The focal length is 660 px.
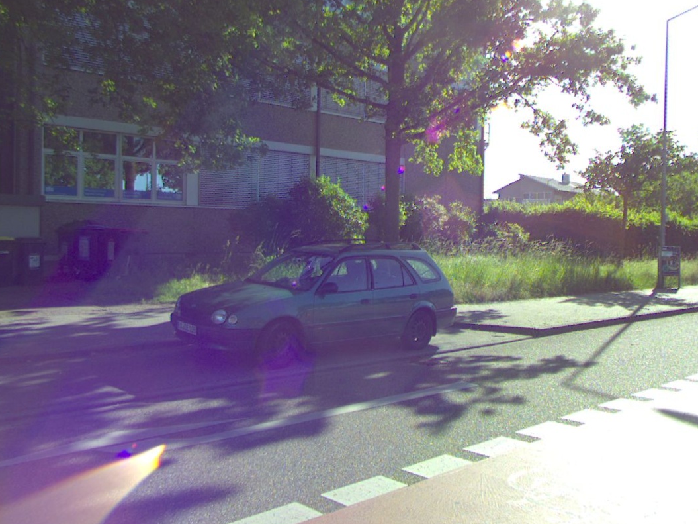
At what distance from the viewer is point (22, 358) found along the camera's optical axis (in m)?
7.49

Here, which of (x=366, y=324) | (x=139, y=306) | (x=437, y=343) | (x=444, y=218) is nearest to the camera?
(x=366, y=324)

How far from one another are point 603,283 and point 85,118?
15743 mm

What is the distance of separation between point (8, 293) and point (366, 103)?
31.6 feet

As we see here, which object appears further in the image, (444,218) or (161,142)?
(444,218)

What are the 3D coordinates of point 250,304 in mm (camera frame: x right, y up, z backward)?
(-1132, -463, -7501)

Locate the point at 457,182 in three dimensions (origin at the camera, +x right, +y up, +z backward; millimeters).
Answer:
(5103, 3611, -31120)

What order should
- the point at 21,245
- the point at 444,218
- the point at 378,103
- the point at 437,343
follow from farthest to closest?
the point at 444,218, the point at 378,103, the point at 21,245, the point at 437,343

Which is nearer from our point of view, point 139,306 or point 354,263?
point 354,263

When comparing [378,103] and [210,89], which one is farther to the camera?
[378,103]

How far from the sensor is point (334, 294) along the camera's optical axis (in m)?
8.24

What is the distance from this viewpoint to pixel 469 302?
1446 centimetres

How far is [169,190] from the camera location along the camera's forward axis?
21321mm

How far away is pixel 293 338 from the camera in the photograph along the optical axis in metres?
7.95

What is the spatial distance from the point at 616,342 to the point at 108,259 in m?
11.2

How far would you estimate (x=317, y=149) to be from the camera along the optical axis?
25192 millimetres

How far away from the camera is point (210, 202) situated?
22.3 m

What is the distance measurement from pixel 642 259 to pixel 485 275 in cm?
1174

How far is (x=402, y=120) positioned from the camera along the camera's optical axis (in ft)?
54.2

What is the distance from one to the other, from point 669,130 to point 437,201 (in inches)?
402

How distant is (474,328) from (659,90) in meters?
9.69

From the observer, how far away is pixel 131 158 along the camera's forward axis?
20366mm

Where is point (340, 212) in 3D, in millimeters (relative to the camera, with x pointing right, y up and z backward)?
(-240, 1297, -17877)
